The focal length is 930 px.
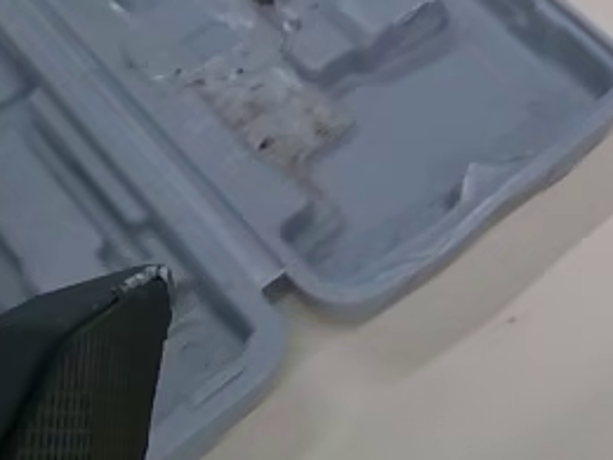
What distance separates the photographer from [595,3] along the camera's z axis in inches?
11.66

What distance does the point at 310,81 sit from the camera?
0.275 m

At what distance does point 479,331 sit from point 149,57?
0.421 feet

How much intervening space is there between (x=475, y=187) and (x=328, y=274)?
4.4cm

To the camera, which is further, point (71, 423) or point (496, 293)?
point (496, 293)

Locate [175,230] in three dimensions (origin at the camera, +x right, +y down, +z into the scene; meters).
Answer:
(-0.033, 0.000, 0.240)

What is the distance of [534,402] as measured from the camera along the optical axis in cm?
22.8

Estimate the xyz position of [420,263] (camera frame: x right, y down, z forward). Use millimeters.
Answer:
(28, 8, 225)

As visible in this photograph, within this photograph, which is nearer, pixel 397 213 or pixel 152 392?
pixel 152 392

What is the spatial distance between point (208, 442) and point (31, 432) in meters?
0.163

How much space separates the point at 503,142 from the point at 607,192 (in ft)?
0.110

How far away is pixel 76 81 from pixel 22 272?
6.0cm

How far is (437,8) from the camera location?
0.280m

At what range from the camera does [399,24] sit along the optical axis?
27.6 centimetres

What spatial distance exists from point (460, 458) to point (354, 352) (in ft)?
0.123

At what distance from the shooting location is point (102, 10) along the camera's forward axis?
293 millimetres

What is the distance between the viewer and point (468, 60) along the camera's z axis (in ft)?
0.904

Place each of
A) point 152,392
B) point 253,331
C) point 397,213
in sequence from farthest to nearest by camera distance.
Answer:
1. point 397,213
2. point 253,331
3. point 152,392

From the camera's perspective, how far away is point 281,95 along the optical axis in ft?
0.897

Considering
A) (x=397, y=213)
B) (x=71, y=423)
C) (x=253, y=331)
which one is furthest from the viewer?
(x=397, y=213)

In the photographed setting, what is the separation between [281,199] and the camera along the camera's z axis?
0.246 metres

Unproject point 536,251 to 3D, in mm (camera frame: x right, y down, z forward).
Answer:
(63, 6, 250)
